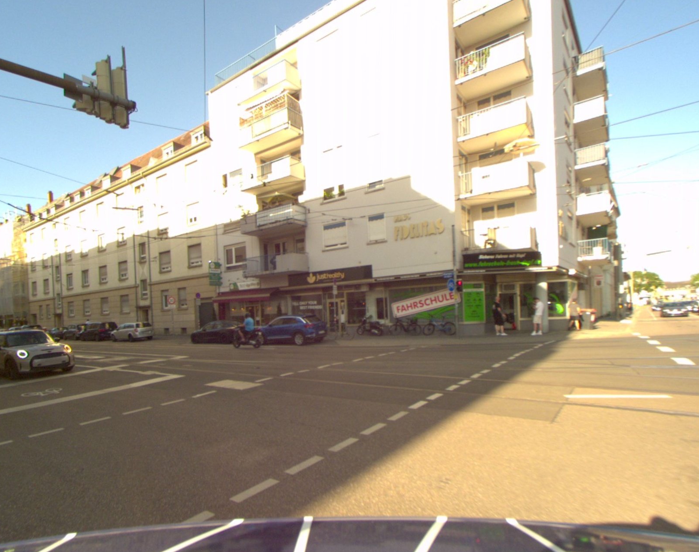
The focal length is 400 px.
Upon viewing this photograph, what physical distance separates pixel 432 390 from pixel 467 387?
2.38 feet

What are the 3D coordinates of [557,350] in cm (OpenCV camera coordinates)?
(651, 241, 1310)

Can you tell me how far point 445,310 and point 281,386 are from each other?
14.3 metres

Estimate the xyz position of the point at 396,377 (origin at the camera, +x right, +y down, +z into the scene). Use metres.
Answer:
(1.02, 2.30, 8.89)

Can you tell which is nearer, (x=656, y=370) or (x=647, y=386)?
(x=647, y=386)

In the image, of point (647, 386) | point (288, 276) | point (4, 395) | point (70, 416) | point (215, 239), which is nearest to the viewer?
point (70, 416)

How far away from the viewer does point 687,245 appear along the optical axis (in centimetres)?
3236

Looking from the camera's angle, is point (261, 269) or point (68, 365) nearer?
point (68, 365)

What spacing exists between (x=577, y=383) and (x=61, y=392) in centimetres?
1143

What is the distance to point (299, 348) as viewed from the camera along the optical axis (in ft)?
57.8

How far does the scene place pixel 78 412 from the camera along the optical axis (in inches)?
270

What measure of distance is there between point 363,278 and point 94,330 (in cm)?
2430

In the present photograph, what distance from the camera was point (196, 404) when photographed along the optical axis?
23.5 ft

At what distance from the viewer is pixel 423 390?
749cm

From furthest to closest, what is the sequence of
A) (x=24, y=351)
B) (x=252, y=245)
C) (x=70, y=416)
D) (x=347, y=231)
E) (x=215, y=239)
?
(x=215, y=239) > (x=252, y=245) > (x=347, y=231) > (x=24, y=351) > (x=70, y=416)

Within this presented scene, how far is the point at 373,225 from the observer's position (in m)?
21.9

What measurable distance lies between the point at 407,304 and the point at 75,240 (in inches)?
1560

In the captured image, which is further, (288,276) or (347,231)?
(288,276)

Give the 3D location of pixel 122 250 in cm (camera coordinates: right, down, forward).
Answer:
(-2185, -250, 3624)

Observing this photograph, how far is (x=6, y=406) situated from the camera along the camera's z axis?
772 cm

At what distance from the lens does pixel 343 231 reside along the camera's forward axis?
75.2ft

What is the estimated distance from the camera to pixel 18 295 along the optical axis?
48.3 m

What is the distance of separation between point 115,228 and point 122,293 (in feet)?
21.1
